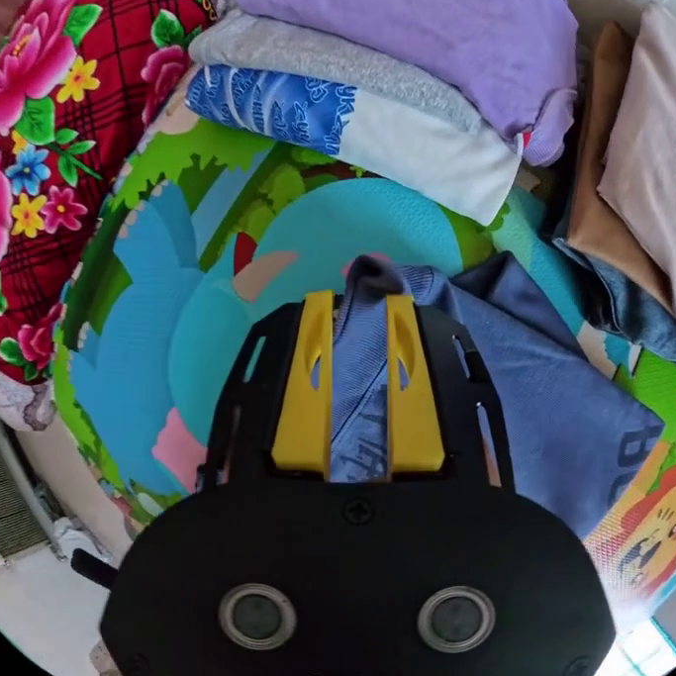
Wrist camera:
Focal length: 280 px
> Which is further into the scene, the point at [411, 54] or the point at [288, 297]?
I'd go with the point at [288, 297].
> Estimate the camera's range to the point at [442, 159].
The point at [442, 159] sits about 18.1 centimeters away.
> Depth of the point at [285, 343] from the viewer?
9.2 centimeters, roughly.
